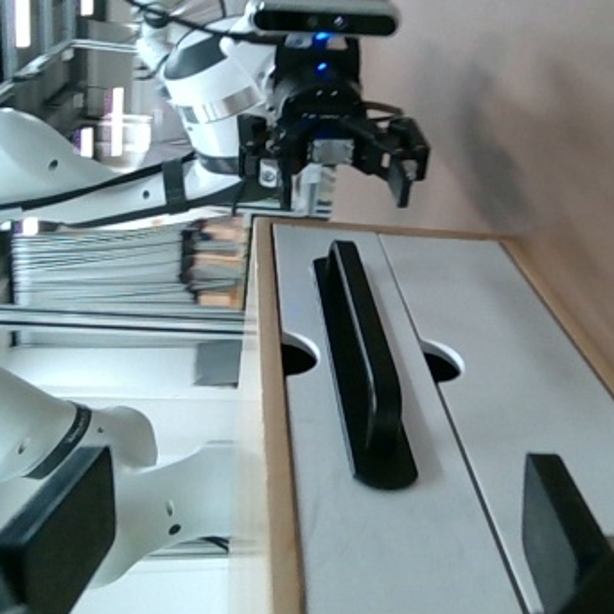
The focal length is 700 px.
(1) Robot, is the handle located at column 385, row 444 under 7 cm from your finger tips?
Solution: no
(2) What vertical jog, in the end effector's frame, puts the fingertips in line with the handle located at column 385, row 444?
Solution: 5.5 cm down
